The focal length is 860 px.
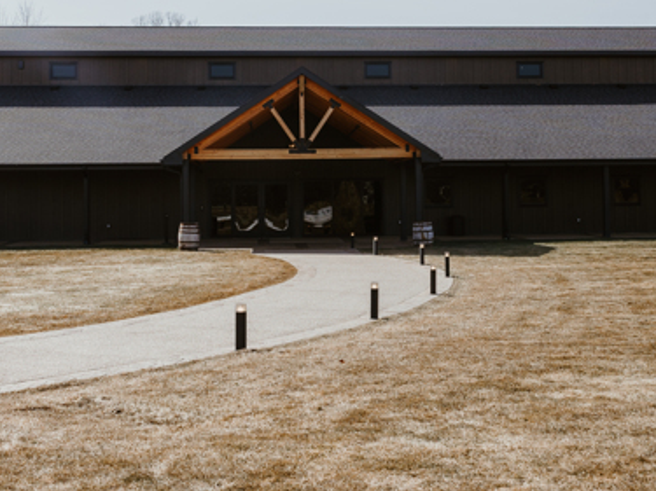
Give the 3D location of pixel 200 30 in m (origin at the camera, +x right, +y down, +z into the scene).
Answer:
(-5.81, -9.82, 38.28)

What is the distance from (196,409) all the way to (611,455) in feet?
11.4

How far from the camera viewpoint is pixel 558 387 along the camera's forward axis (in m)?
8.28

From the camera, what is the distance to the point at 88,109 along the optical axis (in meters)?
33.4

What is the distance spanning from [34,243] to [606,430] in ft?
86.3

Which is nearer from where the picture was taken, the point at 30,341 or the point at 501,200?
the point at 30,341

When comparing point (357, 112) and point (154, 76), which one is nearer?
point (357, 112)

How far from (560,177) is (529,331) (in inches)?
851

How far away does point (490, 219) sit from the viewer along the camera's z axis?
31.7m

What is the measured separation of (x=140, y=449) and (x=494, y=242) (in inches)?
928

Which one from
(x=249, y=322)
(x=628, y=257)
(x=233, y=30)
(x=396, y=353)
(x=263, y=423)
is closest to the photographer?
(x=263, y=423)

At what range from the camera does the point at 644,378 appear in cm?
868

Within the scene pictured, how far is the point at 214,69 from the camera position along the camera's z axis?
35.8 m

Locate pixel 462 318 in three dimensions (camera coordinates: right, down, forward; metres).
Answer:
(1.98, 1.05, 12.76)

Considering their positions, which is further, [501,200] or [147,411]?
[501,200]

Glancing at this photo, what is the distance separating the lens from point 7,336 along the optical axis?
11576mm

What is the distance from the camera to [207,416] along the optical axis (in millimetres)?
7460

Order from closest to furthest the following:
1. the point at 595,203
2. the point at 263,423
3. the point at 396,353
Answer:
the point at 263,423 → the point at 396,353 → the point at 595,203

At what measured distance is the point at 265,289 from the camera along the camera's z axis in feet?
54.6

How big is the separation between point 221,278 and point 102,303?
4.05 metres

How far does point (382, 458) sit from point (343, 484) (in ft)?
1.94

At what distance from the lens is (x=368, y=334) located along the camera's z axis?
37.8 ft

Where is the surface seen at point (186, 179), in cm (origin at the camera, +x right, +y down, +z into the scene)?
(-444, -213, 2683)
